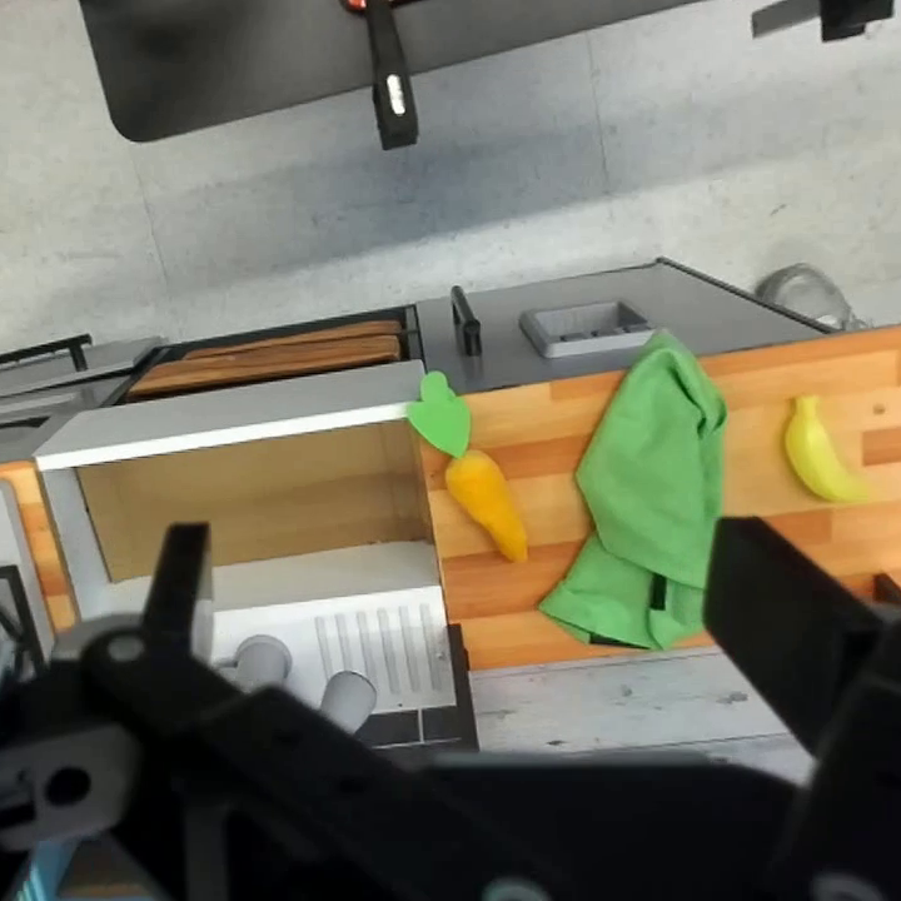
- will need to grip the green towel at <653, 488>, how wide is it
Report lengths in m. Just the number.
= 0.116
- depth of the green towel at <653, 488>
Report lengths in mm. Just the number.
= 728
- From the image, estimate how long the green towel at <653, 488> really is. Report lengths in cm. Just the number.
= 24.7
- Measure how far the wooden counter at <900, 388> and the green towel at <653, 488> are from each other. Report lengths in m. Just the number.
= 0.191
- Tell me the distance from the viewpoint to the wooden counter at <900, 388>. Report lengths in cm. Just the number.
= 69.1
